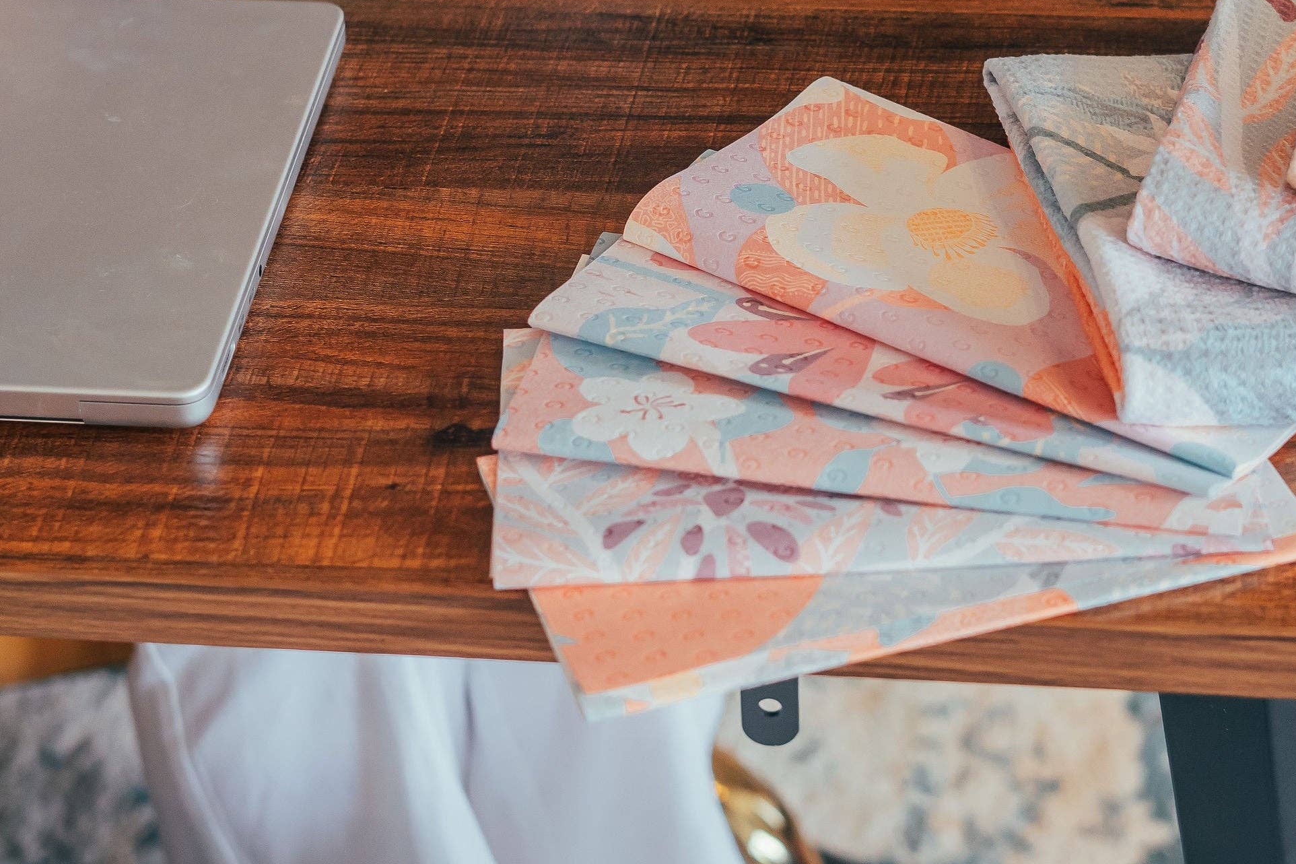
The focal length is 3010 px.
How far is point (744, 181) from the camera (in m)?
0.96
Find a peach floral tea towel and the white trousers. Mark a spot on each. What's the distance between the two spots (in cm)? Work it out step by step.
Peach floral tea towel: pixel (911, 257), depth: about 92.8 cm
White trousers: pixel (433, 809), depth: about 124.9 cm
Gap across the image: about 29.5 cm
Depth gap = 124.9 - 92.8 = 32.1 cm
Distance = sqrt(gap across the image^2 + depth gap^2) = sqrt(29.5^2 + 32.1^2) = 43.6 cm
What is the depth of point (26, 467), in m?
0.90
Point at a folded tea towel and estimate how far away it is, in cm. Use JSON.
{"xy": [792, 526], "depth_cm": 86.5}
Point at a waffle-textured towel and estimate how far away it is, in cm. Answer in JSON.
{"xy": [1233, 318], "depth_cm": 87.8}
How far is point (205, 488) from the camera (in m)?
0.89
